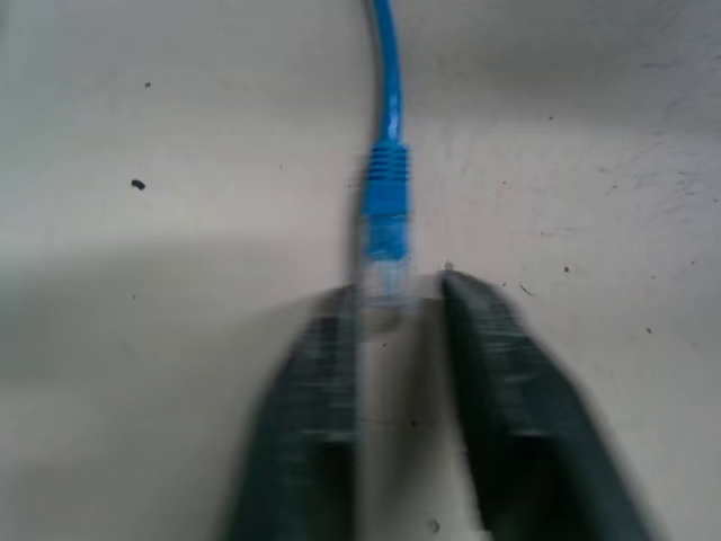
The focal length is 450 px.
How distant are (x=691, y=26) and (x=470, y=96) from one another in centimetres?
6.9

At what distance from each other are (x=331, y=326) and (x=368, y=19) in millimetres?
87

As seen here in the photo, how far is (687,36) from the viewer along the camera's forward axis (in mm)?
122

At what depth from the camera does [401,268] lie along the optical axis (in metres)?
0.102

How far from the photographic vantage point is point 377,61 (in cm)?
11.6

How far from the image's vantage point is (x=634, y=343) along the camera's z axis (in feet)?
0.332

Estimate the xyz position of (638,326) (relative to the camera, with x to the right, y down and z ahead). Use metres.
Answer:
(0.064, 0.013, 0.102)

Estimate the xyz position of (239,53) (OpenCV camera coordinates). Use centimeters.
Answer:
(-3.2, -5.7, 11.6)

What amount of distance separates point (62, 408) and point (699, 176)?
160 millimetres

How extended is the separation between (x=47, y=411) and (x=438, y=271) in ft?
0.294

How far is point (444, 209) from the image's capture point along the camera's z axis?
4.23 inches

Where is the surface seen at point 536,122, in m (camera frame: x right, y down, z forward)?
(0.045, -0.039, 0.114)

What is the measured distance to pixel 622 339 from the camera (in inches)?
3.99

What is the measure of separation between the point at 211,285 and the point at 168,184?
0.028 m

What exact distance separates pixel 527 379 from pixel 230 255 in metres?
0.067

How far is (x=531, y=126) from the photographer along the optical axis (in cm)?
11.4

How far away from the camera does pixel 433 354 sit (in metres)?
0.097

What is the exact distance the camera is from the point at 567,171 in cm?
11.2
